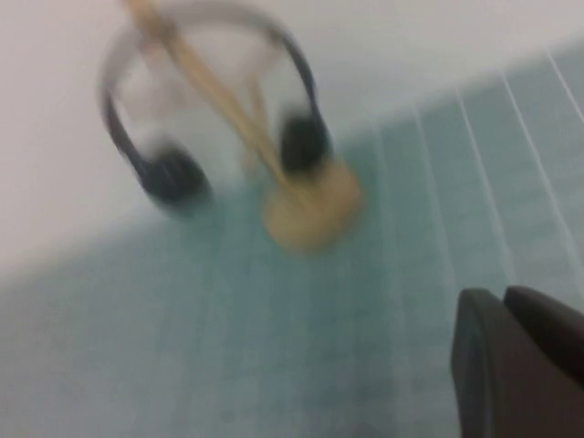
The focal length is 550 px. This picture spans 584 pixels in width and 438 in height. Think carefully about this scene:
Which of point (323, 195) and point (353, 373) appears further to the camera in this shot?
point (323, 195)

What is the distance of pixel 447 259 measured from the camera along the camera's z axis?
445 millimetres

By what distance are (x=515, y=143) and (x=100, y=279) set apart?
0.473m

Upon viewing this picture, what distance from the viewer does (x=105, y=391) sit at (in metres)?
0.544

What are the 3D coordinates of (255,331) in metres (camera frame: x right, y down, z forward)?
(-0.026, 0.096, 0.495)

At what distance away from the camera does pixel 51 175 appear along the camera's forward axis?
66.6 cm

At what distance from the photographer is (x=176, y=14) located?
0.526m

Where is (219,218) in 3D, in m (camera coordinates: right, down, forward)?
(-0.073, -0.008, 0.618)

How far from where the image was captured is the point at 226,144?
632mm

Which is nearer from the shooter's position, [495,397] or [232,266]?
[495,397]

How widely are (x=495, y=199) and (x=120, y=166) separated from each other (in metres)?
0.420

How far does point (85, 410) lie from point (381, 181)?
36.4cm

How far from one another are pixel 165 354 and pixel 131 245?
18.5cm

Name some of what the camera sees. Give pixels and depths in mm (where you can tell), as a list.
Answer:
- headphone stand (306, 214): 524 mm
- headphones (174, 174)

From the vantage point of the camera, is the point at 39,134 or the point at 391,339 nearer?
the point at 391,339

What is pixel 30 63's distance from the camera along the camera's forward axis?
0.557 meters

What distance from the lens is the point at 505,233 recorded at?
0.434 metres

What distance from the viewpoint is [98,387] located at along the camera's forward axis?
55.1 centimetres
